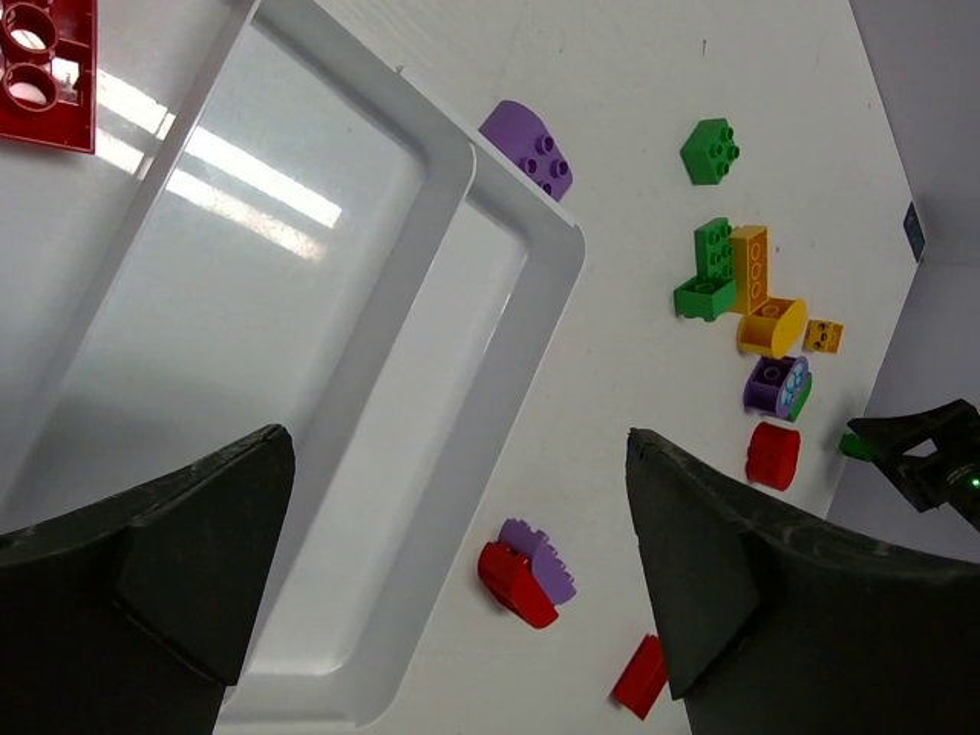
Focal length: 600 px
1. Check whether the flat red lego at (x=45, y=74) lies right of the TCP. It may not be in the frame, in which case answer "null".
no
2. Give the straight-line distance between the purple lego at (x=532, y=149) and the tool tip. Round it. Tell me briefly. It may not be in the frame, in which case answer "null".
The gap is 20 cm.
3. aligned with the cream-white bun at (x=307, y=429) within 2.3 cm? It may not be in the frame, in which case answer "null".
null
